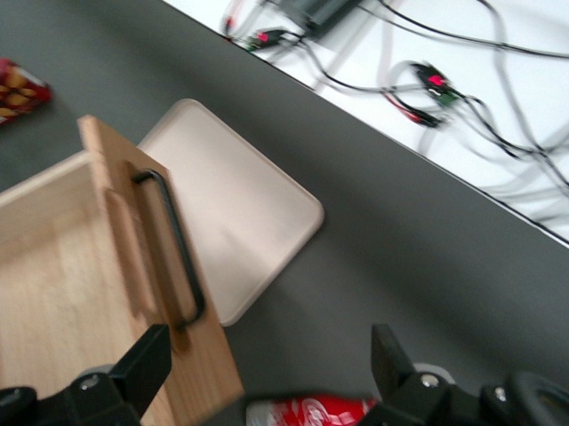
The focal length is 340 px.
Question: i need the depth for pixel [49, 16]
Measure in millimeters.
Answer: Roughly 845 mm from the viewpoint.

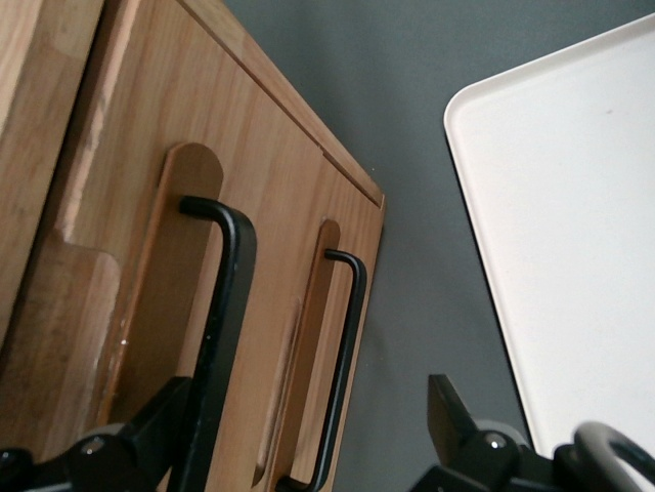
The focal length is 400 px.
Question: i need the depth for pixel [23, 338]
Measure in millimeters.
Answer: Roughly 111 mm from the viewpoint.

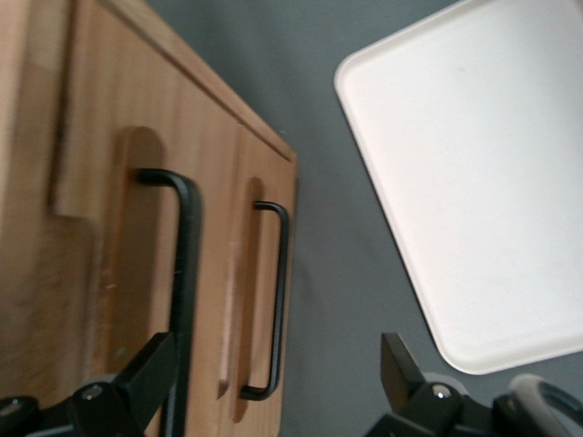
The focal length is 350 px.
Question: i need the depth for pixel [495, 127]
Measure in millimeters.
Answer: Roughly 383 mm from the viewpoint.

